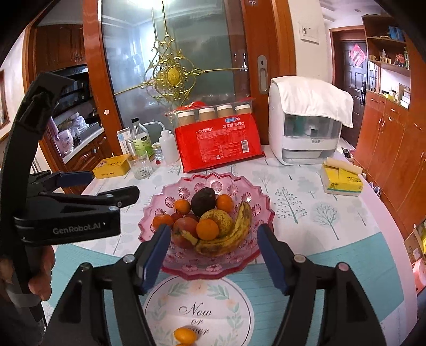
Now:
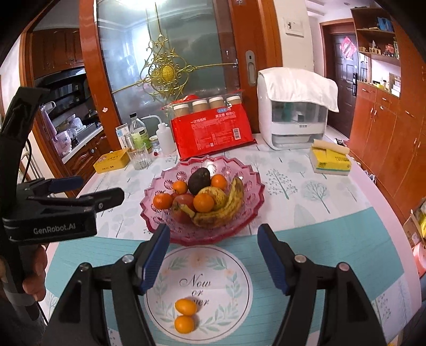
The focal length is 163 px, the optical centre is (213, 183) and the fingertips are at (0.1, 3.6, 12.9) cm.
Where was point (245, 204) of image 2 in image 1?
[252, 231]
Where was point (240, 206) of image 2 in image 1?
[247, 233]
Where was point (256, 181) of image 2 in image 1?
[265, 206]
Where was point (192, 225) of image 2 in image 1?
[194, 251]
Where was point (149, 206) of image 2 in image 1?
[148, 228]
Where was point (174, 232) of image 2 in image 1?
[174, 258]
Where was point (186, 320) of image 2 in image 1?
out of view
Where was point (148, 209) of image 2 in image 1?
[147, 231]
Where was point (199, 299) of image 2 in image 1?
[198, 328]
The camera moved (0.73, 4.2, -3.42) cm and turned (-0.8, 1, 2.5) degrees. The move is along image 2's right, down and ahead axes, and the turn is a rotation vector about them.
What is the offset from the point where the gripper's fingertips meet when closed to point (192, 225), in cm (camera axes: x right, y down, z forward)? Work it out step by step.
In image 1: (194, 251)
Lens distortion: too large to triangulate
Estimated depth ≈ 34.0 cm
Right of the camera ≈ -4.6 cm
Down from the camera ≈ 9.1 cm
Offset = (right, down, depth) - fingertips = (-4.6, 9.1, 34.0) - (0.1, 3.6, 12.9) = (-4.7, 5.5, 21.1) cm
Between the fingers? no
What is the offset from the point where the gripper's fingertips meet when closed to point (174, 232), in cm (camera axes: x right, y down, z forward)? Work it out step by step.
In image 1: (174, 258)
Lens distortion: too large to triangulate
Estimated depth ≈ 30.7 cm
Right of the camera ≈ -7.8 cm
Down from the camera ≈ 9.8 cm
Offset = (right, down, depth) - fingertips = (-7.8, 9.8, 30.7) - (0.1, 3.6, 12.9) = (-7.9, 6.2, 17.8) cm
Between the fingers? no
